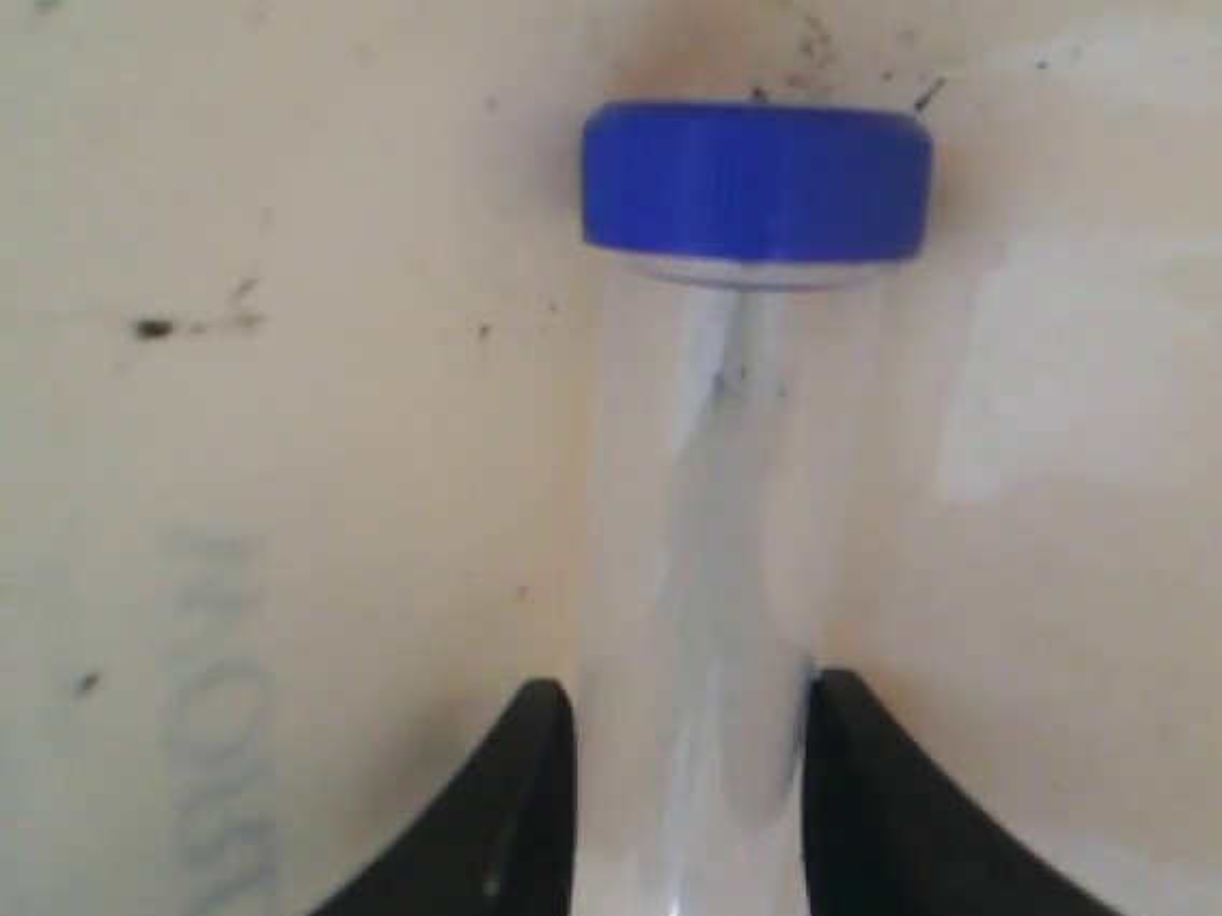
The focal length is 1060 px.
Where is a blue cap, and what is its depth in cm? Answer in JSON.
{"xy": [697, 182], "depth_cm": 8.6}
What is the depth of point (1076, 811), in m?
0.124
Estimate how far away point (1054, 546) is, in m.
0.117
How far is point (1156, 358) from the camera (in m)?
0.109
